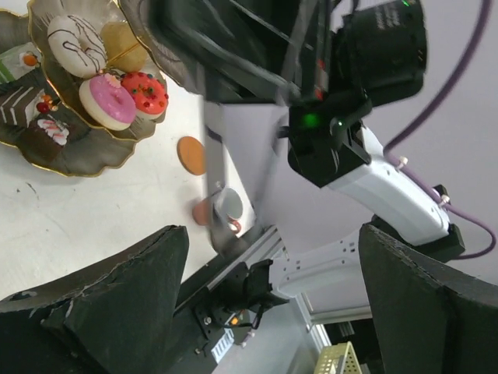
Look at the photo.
Seen in this image, does the white doughnut at (x=74, y=38) lie right or left of the gripper?
Answer: left
which way must the pink doughnut at (x=108, y=103) travel sideways to end up centred in the photo?
Answer: right
Toward the white doughnut at (x=74, y=38) in the image: is the pink doughnut at (x=108, y=103) moved up or down?
Answer: up
